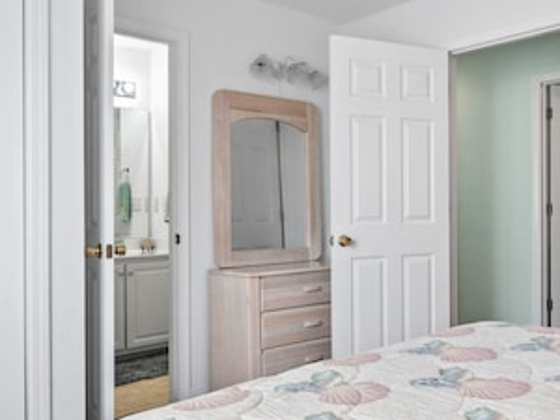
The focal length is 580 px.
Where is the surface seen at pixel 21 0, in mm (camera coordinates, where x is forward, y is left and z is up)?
(2303, 928, 766)

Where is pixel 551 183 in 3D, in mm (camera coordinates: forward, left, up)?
(4136, -2064, 199)

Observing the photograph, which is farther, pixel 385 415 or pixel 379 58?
pixel 379 58

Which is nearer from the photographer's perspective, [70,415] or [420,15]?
[70,415]

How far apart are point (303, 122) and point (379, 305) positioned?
1.36m

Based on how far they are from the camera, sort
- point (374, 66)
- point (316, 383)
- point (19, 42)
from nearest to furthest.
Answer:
point (316, 383), point (19, 42), point (374, 66)

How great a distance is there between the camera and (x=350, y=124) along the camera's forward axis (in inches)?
130

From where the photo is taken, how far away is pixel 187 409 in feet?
4.22

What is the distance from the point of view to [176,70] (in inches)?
137

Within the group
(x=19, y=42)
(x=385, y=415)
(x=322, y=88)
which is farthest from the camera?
(x=322, y=88)

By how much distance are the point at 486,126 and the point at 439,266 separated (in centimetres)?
155

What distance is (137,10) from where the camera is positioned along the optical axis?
10.9ft

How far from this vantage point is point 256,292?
10.6ft

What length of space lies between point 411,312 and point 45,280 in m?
2.02

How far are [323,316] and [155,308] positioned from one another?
1581 mm

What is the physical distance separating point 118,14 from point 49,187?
4.36 feet

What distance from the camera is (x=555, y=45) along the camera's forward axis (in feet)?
13.1

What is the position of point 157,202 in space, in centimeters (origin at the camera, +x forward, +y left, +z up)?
(458, 90, 5)

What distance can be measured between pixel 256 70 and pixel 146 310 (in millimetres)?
1995

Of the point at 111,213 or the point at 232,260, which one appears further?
the point at 232,260

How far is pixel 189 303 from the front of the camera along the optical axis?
3.49m

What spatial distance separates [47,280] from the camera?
2.31 meters

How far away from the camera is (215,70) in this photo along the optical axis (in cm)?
362
